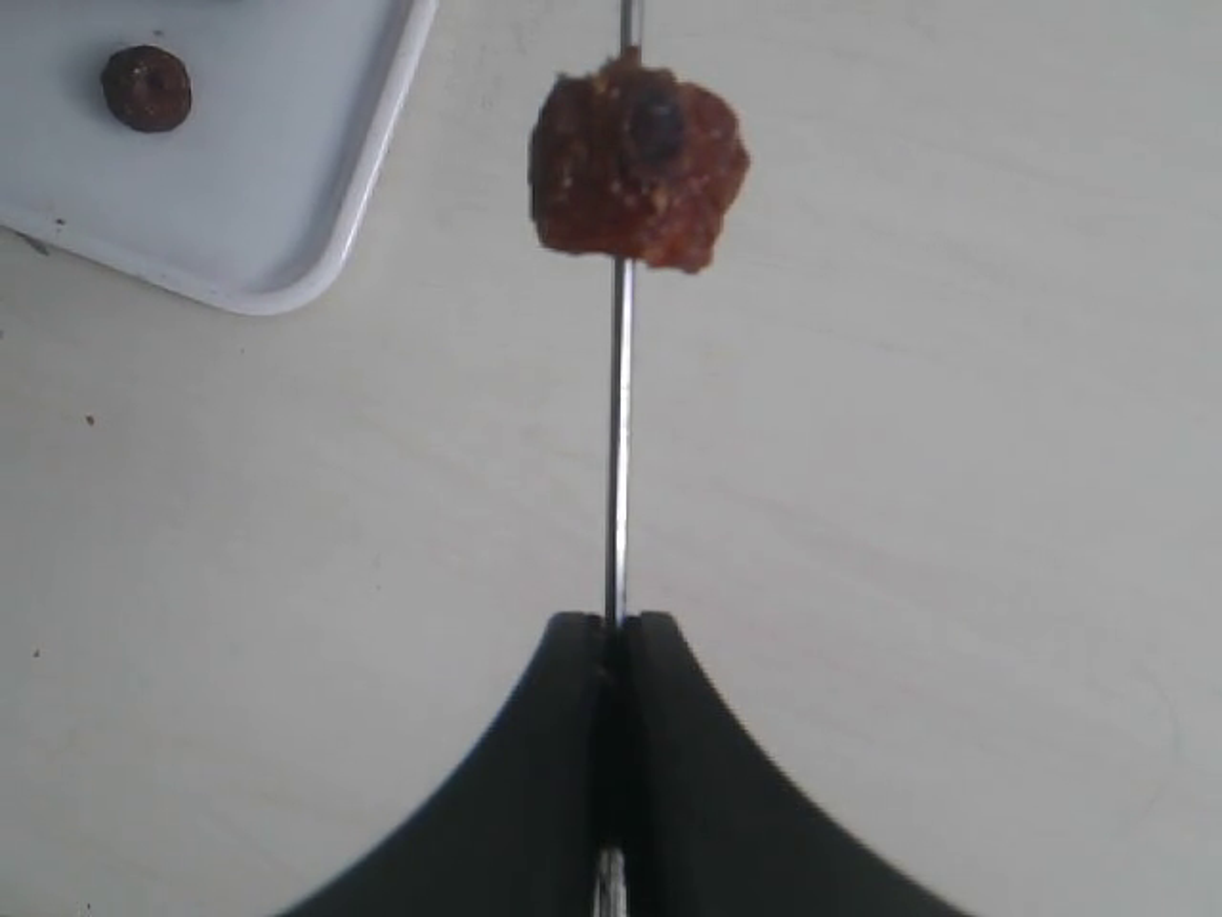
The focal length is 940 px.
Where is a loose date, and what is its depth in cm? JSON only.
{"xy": [146, 90], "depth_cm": 29.2}
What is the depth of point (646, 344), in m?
0.280
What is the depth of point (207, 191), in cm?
30.4
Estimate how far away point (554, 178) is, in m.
0.097
